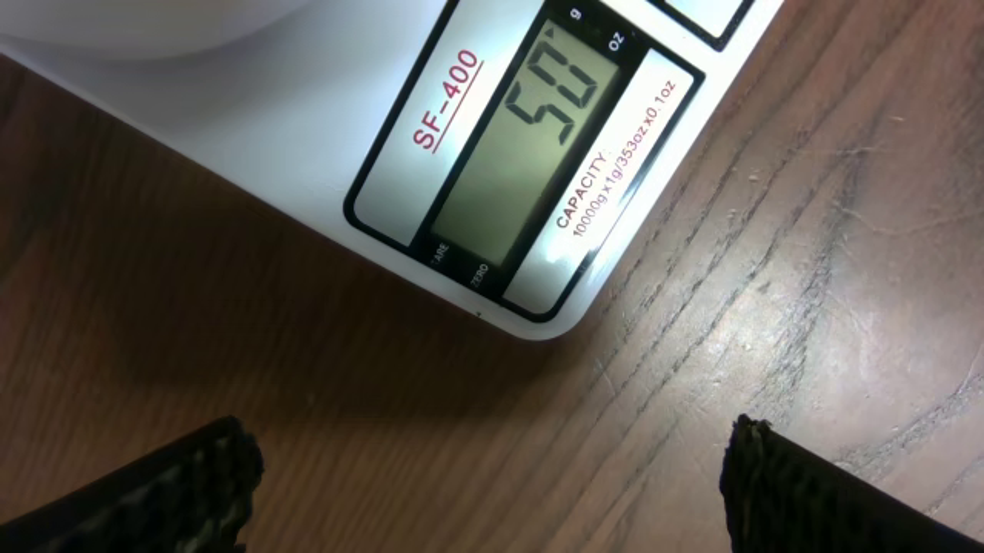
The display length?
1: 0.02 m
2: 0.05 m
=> 2
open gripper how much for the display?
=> 0.02 m
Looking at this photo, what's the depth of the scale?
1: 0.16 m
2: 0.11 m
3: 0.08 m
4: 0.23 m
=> 2
